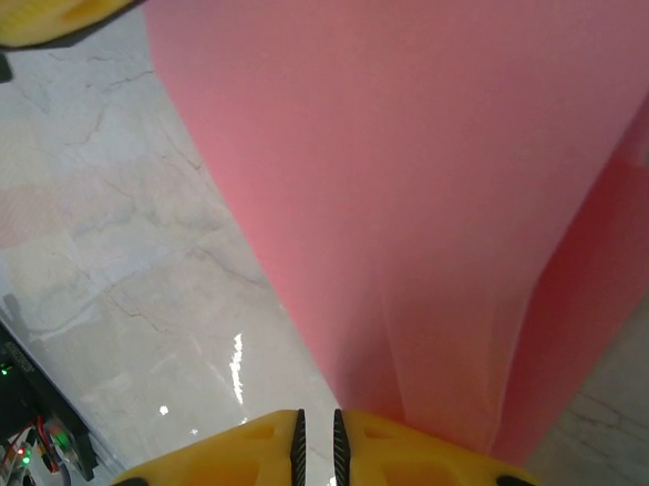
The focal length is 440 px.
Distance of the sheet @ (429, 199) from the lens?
6.7 cm

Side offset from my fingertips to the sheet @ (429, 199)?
1.7 cm to the right

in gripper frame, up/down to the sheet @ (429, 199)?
5.2 cm up

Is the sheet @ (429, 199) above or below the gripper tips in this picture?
above

